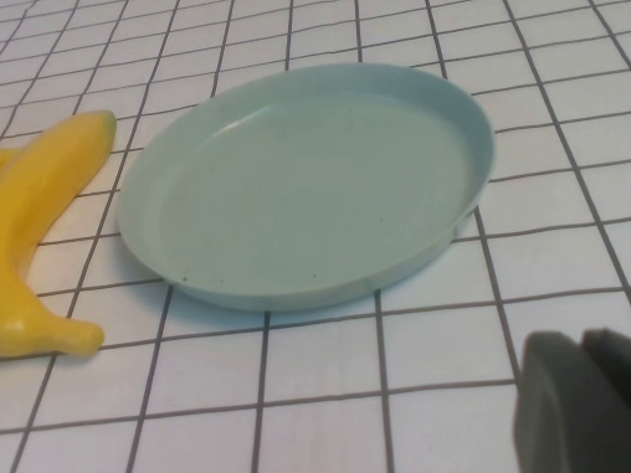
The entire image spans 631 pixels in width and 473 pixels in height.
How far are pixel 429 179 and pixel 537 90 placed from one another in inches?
4.05

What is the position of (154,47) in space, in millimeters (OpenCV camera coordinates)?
(-126, -148, 592)

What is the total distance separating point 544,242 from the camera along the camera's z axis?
0.346 metres

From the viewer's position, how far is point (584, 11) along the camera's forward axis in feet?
1.651

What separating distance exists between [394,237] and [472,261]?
0.129 feet

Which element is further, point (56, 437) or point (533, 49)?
point (533, 49)

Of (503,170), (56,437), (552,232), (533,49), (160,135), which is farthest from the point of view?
(533,49)

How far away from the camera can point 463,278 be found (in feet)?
1.110

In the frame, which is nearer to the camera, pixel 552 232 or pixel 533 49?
pixel 552 232

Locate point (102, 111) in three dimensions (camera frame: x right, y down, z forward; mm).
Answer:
(-136, -80, 481)

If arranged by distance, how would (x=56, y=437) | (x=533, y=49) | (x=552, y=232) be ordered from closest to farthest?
(x=56, y=437), (x=552, y=232), (x=533, y=49)

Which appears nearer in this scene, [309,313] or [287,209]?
[309,313]

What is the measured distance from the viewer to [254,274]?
36.1 cm

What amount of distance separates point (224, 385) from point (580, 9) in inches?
13.94

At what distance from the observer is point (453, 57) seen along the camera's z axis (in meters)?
0.491

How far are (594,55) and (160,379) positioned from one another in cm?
31.8

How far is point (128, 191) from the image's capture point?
411 millimetres

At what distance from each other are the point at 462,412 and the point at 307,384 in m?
0.064

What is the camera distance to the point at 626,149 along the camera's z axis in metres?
0.386

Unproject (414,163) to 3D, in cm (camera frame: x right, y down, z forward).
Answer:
(5.3, -3.9, 40.5)

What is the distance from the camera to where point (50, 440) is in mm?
312

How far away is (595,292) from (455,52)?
0.228 m

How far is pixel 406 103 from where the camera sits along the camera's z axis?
0.446 meters
